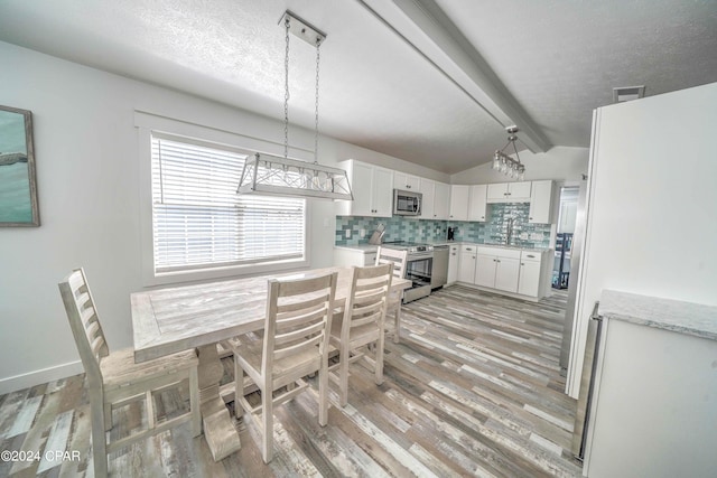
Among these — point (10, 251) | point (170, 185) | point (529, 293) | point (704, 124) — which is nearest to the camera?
point (704, 124)

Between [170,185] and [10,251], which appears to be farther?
[170,185]

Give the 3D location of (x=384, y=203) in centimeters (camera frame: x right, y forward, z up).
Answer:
(41, 393, 56)

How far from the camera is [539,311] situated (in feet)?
12.2

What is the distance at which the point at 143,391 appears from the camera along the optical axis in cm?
128

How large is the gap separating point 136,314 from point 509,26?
2.87m

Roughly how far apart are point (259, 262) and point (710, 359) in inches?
128

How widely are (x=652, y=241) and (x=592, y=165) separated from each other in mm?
567

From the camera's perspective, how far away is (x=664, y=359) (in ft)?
3.62

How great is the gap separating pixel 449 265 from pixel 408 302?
1442 mm

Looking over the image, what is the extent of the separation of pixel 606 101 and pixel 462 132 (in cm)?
149

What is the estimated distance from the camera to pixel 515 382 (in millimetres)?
2074

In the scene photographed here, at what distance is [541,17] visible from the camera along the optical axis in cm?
155

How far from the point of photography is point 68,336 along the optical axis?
77.1 inches

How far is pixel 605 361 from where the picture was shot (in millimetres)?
1221

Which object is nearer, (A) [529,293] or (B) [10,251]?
(B) [10,251]

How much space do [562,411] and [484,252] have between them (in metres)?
3.17

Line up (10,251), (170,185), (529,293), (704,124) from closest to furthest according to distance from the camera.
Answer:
(704,124) < (10,251) < (170,185) < (529,293)

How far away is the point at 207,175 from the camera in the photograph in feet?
8.44

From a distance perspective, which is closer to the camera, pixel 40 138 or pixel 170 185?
pixel 40 138

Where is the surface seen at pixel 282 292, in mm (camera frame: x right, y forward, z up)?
(-365, 1216, -260)

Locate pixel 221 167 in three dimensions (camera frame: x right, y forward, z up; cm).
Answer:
(-144, 265, 75)

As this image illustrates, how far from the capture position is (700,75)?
1911 mm
